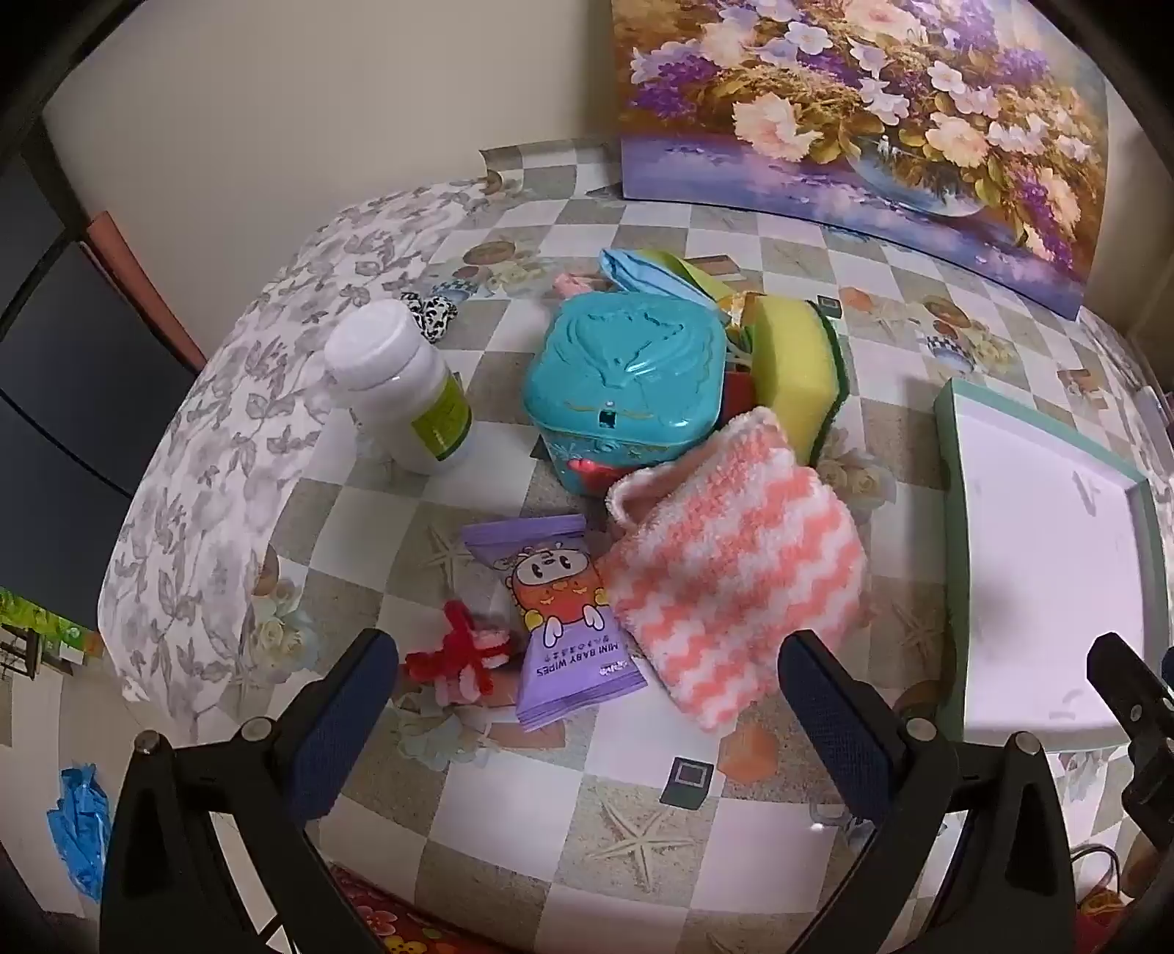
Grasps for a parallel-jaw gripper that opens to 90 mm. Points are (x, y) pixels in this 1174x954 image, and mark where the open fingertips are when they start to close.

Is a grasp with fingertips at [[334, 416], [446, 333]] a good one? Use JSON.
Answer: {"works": true}

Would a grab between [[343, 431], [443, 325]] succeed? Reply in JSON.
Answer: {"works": true}

